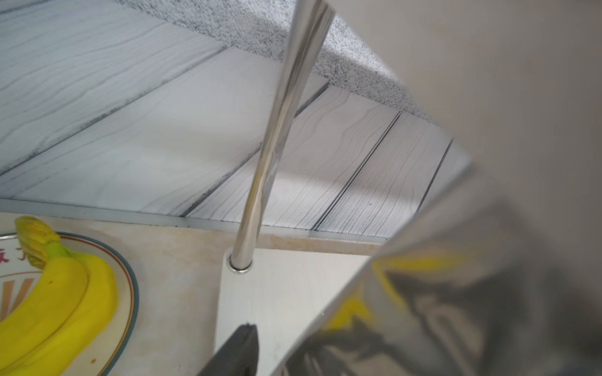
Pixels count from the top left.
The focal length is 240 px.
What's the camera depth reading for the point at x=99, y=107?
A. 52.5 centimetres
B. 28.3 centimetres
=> B. 28.3 centimetres
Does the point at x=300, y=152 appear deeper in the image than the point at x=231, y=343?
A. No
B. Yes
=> B. Yes
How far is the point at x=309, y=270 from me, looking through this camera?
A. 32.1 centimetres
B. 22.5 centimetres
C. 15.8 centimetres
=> A. 32.1 centimetres
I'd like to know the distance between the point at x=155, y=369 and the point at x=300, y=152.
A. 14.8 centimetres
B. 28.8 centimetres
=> B. 28.8 centimetres
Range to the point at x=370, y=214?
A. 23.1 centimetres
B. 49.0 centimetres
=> B. 49.0 centimetres
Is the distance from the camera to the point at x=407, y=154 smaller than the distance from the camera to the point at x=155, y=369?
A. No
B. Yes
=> A. No
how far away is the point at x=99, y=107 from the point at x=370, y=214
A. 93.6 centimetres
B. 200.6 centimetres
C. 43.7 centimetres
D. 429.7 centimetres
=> C. 43.7 centimetres
